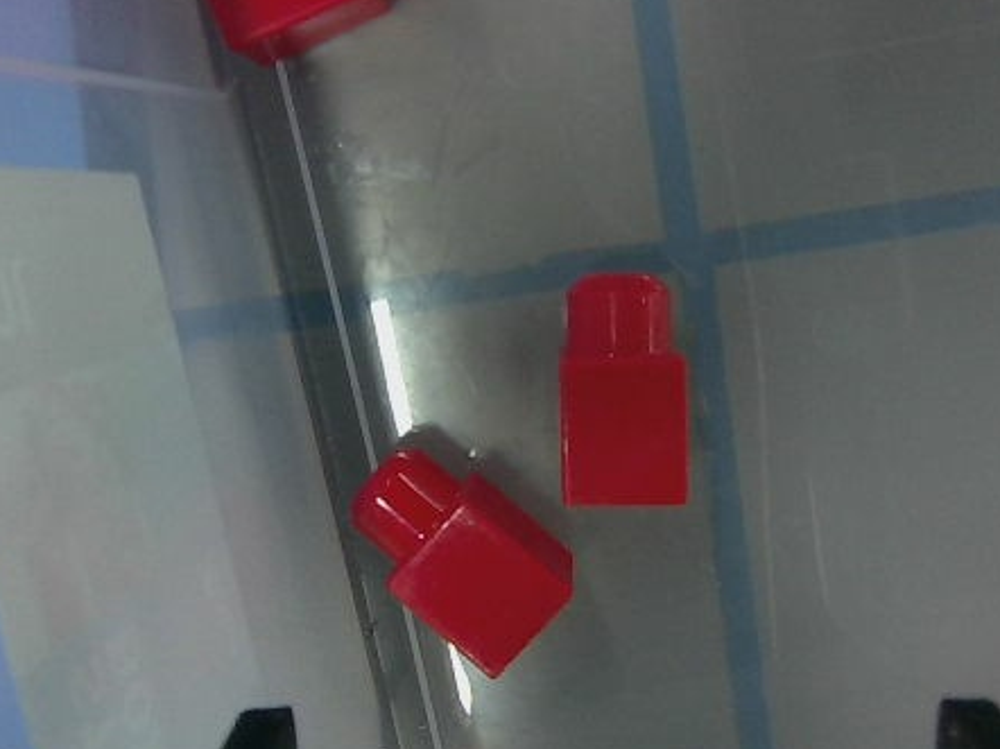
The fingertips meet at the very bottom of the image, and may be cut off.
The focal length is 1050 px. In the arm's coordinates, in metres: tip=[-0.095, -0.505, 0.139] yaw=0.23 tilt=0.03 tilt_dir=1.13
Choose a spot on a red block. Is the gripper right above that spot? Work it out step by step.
Red block: at (480, 571)
Where the gripper would land: (567, 512)
Gap right in the image ≈ -0.024 m
Gap up in the image ≈ -0.006 m
Image right, in the arm's axes = (cos(yaw), sin(yaw)) = (cos(0.23), sin(0.23)) = (0.974, 0.228)
Image up, in the arm's axes = (-sin(yaw), cos(yaw)) = (-0.228, 0.974)
Move = gap right · image right + gap up · image up = -0.024 · (0.974, 0.228) + (-0.006) · (-0.228, 0.974) = (-0.022, -0.011) m
New position = tip + move = (-0.095, -0.505) + (-0.022, -0.011) = (-0.117, -0.516) m
Distance to move = √((-0.022)² + (-0.011)²) = 0.025 m
Lined up (within 0.02 m)? 0.025 ≥ 0.02, so no
